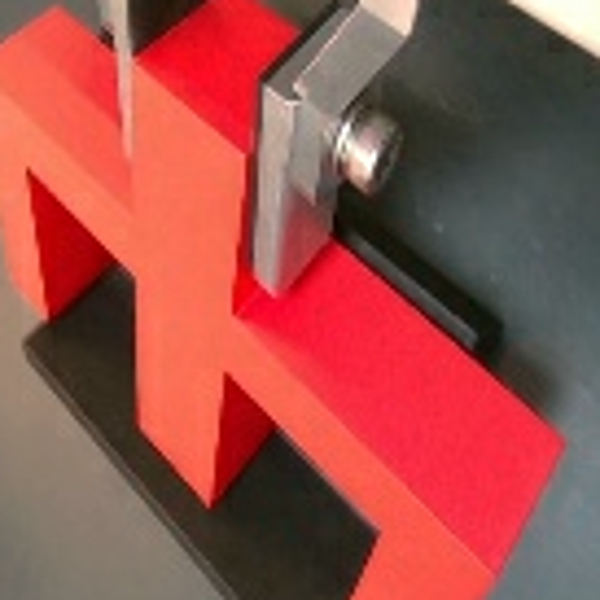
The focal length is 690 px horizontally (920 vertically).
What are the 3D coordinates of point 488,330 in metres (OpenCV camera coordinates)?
(0.044, 0.006, 0.171)

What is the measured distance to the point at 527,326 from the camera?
197 mm

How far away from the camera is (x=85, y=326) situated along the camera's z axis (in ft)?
0.735

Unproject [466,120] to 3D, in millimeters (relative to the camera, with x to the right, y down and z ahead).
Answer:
(45, -38, 203)

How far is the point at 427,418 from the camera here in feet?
0.470

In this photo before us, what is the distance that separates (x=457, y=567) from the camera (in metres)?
0.134

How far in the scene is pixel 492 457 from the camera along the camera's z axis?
0.463 ft

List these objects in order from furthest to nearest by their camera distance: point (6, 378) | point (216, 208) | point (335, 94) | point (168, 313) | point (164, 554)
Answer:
point (6, 378) → point (164, 554) → point (168, 313) → point (216, 208) → point (335, 94)

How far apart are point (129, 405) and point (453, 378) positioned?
0.107 meters

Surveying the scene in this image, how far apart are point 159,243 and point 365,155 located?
0.196ft

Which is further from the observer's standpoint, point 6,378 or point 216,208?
point 6,378

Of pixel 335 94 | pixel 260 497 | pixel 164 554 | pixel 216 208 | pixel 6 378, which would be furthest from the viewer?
pixel 6 378

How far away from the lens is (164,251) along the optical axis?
156mm

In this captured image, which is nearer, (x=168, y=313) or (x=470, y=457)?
(x=470, y=457)

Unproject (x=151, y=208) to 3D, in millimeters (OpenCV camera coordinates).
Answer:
(-34, -16, 151)

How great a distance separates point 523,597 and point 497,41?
115mm

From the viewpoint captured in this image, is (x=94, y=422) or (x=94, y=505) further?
(x=94, y=505)

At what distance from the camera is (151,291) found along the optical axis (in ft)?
0.548

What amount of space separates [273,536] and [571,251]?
99mm

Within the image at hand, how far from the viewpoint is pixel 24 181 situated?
0.187 m

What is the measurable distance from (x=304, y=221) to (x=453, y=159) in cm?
8.3

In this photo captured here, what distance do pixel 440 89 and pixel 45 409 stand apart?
171mm

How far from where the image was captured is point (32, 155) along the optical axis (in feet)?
0.574
